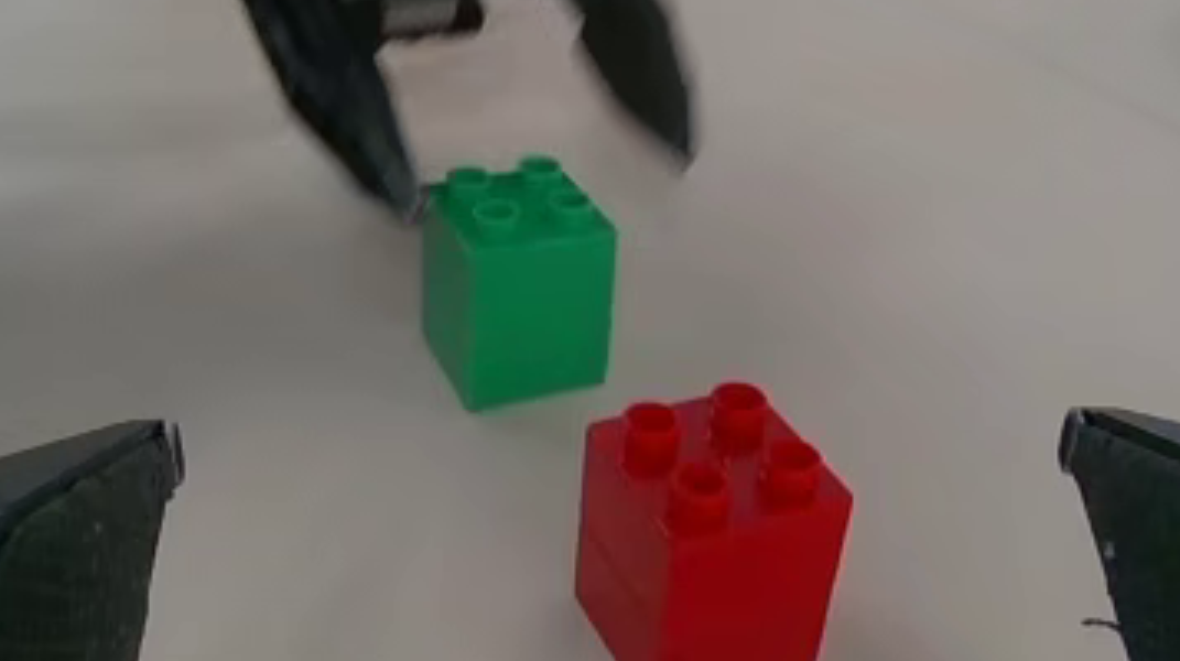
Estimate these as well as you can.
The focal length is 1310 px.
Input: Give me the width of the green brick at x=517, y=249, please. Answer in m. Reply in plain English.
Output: The real-world width of the green brick at x=517, y=249 is close to 0.040 metres.
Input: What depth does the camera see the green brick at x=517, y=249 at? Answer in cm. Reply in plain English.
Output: From the viewpoint of this photo, the green brick at x=517, y=249 is 25.4 centimetres away.
